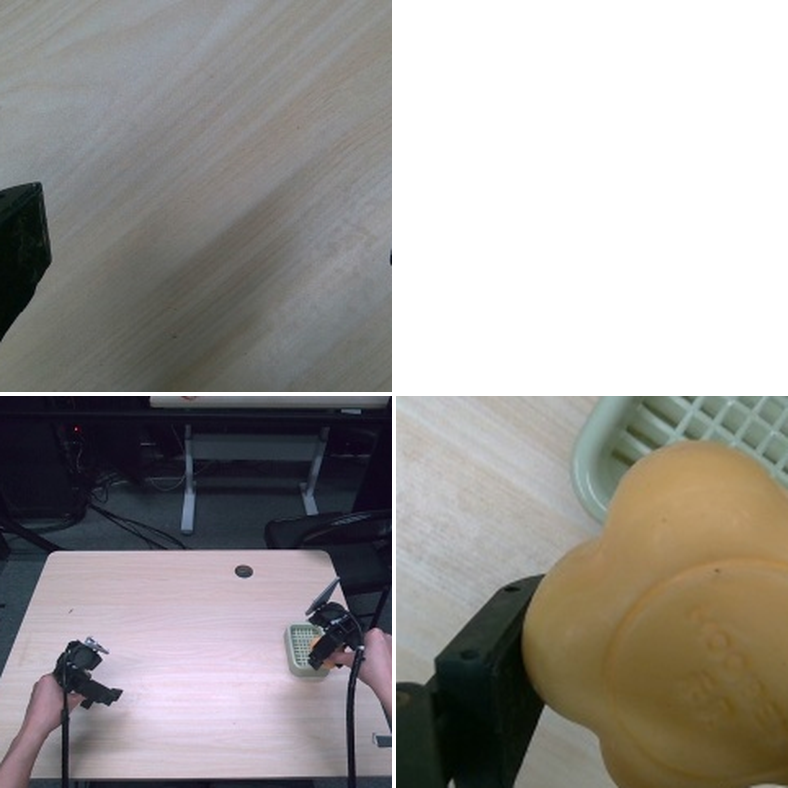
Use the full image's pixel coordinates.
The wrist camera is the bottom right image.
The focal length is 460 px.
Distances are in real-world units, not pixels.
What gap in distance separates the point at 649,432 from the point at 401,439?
3.70 inches

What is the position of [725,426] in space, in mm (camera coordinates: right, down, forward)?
(49, -61, 162)

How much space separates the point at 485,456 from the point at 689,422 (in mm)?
78

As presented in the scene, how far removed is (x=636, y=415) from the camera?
16.2 centimetres

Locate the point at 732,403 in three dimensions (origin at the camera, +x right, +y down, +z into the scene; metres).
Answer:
(0.051, -0.068, 0.159)

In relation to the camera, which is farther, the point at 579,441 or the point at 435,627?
the point at 435,627

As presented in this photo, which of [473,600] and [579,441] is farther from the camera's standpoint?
[473,600]

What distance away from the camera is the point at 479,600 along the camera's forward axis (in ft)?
0.64

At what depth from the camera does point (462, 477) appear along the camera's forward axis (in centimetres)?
18.4

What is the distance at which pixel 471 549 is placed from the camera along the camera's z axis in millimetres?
191

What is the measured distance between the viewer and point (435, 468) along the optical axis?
18.5cm

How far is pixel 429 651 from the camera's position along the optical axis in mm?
205

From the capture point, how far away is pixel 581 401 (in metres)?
0.17

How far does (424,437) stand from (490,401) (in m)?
0.03

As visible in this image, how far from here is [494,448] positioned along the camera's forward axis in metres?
0.18

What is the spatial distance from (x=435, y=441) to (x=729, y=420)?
111 mm
